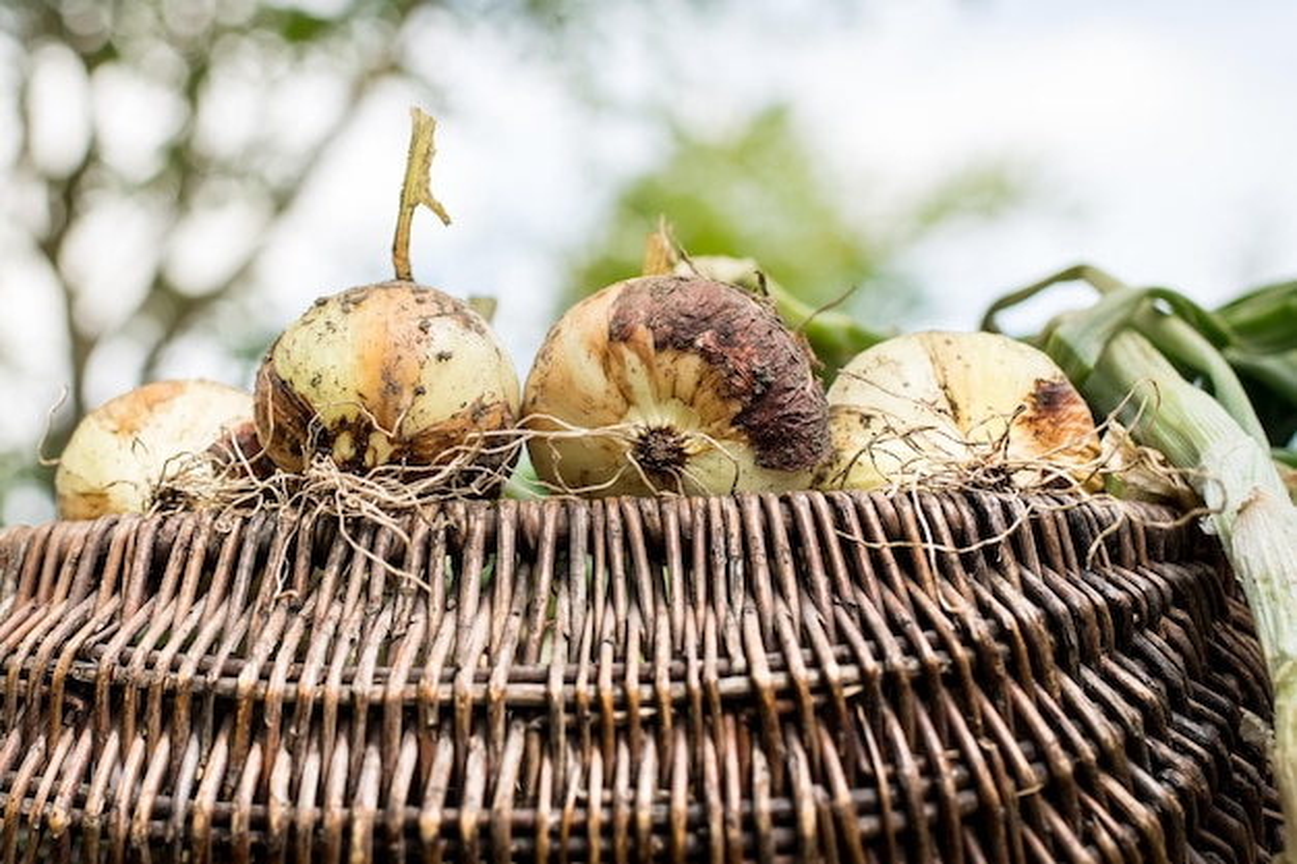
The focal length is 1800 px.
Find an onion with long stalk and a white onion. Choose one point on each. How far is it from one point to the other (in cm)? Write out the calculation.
Onion with long stalk: pixel (394, 376), depth ≈ 50.3 cm
White onion: pixel (674, 394), depth ≈ 50.7 cm
Difference across the image ≈ 7.8 cm
Depth difference = 50.7 − 50.3 = 0.4 cm
Distance = √(difference across the image² + depth difference²) = √(7.8² + 0.4²) = 7.8 cm
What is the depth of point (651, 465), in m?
0.51
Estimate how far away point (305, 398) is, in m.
0.51
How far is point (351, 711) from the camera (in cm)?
43.6
